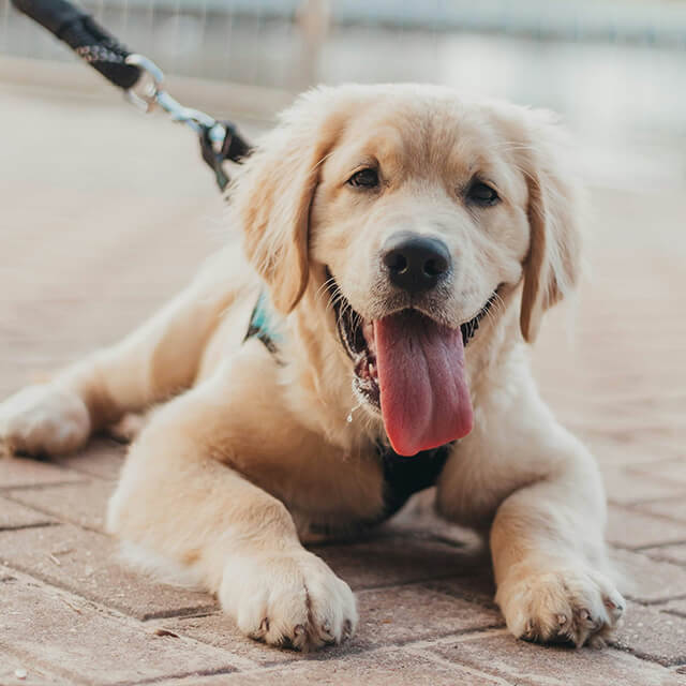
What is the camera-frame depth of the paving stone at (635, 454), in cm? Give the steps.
Edges: (592, 451), (685, 451)
Actual size parallel to the image plane ≈ 33.4 cm
Size in pixels = 685 − 592 = 93 px
Focal length ≈ 1200 px
Distance = focal length × actual size / size in pixels = 1200 × 33.4 / 93 = 431.0 cm
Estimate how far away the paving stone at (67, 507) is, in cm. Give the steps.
Edges: (9, 491), (104, 512)
Actual size parallel to the image plane ≈ 25.9 cm
Size in pixels = √((104 − 9)² + (512 − 491)²) = 97 px
Distance = focal length × actual size / size in pixels = 1200 × 25.9 / 97 = 320.4 cm
